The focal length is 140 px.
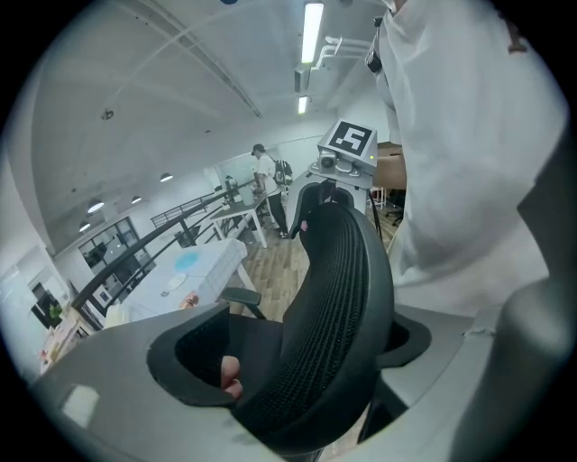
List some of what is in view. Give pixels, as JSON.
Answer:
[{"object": "mesh backrest", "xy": [339, 289]}]

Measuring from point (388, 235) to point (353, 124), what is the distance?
2.238 meters

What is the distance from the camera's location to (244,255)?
1.210 m

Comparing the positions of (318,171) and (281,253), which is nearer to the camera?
(318,171)

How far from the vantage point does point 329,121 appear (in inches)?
169.19

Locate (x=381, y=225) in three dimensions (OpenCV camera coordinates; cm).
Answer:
(158.2, -14.0, 215.5)

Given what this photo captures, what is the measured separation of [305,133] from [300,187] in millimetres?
5877

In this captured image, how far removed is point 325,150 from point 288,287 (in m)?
1.518

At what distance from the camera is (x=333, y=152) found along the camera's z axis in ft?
0.559

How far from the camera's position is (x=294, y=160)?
5.217m

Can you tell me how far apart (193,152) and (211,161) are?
88.6 centimetres

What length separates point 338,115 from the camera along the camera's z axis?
13.207 feet

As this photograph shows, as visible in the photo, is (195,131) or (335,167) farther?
(195,131)

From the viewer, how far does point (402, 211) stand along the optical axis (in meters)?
2.267

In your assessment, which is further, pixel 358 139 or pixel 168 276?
pixel 168 276

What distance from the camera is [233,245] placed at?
1084 millimetres

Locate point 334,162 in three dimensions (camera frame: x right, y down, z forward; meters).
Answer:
(0.061, -0.100, 0.176)

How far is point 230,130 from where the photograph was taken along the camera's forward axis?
14.556 ft
